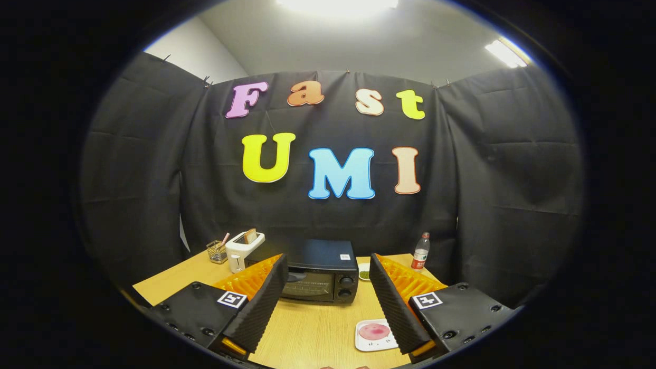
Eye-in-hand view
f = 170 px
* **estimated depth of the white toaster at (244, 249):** 0.53 m
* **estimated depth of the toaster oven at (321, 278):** 0.41 m
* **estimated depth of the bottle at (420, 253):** 0.60 m
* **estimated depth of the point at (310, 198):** 0.92 m
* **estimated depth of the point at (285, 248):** 0.53 m
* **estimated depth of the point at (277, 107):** 0.91 m
